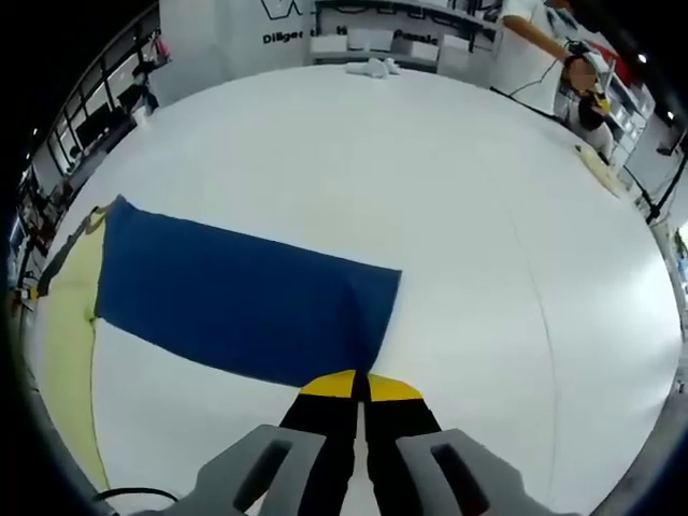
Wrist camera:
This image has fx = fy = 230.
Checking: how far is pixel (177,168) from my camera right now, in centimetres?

~23.5 centimetres

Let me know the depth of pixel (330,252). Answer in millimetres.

~166 millimetres

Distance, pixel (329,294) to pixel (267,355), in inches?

~2.2 inches

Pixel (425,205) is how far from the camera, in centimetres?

~19.4 centimetres

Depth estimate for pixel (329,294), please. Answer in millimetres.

~145 millimetres

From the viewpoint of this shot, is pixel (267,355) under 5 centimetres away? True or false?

False

